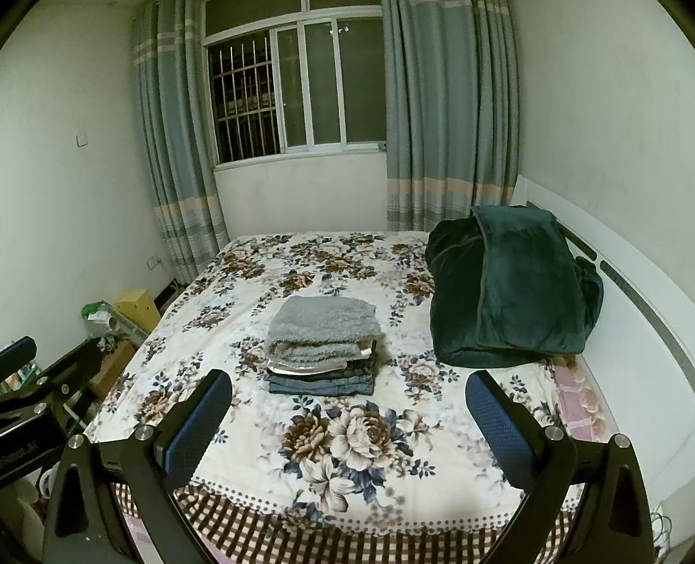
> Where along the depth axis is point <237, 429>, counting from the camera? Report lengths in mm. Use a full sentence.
Point <237, 429> is at a depth of 767 mm.
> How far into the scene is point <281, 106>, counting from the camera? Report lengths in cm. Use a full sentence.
The range from the camera to point <281, 106> is 181.7 cm.
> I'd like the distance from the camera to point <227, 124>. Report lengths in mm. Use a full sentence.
Relative to the camera, point <227, 124> sits at a depth of 2009 mm.
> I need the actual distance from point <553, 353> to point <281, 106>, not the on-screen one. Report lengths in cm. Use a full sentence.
Measured point to point, point <553, 353> and point <281, 106> are 224.0 cm apart.
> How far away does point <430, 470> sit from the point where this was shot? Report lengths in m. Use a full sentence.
From where the picture was taken, point <430, 470> is about 0.624 m away.
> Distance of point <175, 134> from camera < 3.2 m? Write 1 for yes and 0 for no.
1
